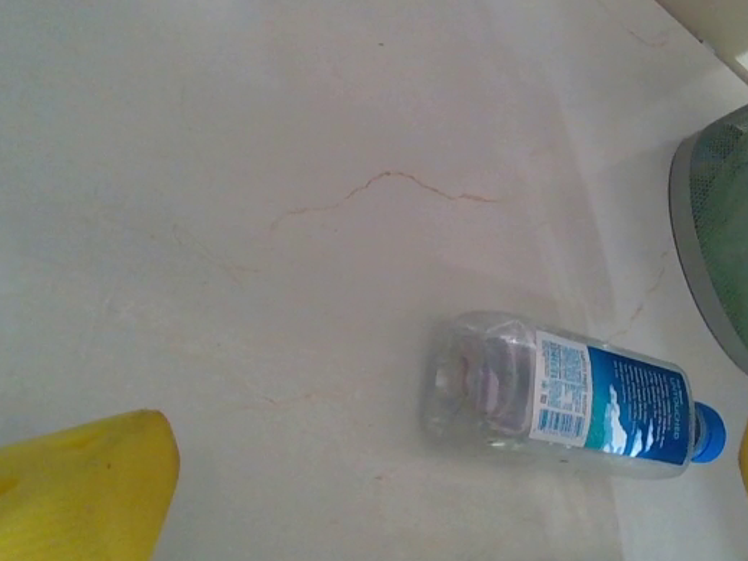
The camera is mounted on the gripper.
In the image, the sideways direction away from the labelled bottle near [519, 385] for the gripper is left.
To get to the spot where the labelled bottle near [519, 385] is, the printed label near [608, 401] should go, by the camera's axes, 3.8 centimeters to the left, 1.1 centimeters up and 1.6 centimeters back.
